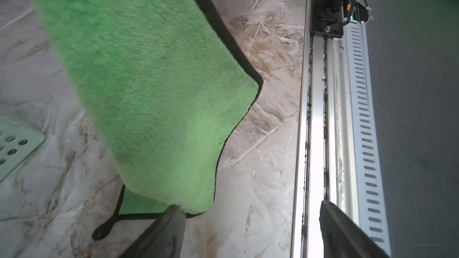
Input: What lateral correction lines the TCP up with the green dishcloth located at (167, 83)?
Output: About 48 millimetres left.
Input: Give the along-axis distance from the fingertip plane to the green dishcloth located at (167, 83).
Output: 34 millimetres forward.
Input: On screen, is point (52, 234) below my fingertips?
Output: Yes.
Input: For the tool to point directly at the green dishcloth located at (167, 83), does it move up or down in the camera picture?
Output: Needs to go up.
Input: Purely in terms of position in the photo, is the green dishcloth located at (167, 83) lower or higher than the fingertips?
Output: The green dishcloth located at (167, 83) is higher in the photo.
